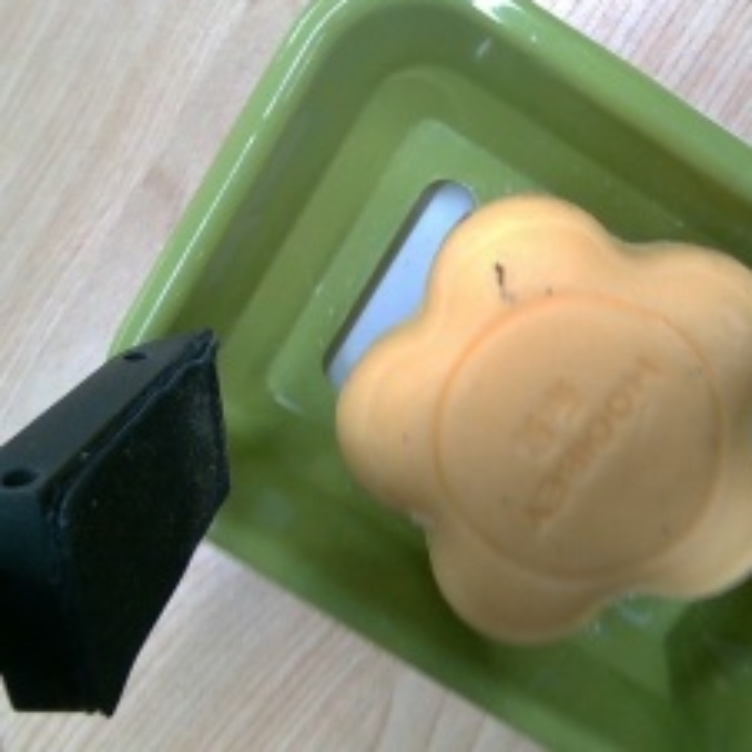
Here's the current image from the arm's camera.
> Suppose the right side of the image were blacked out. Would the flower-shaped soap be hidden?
Yes
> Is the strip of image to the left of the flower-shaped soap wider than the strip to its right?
Yes
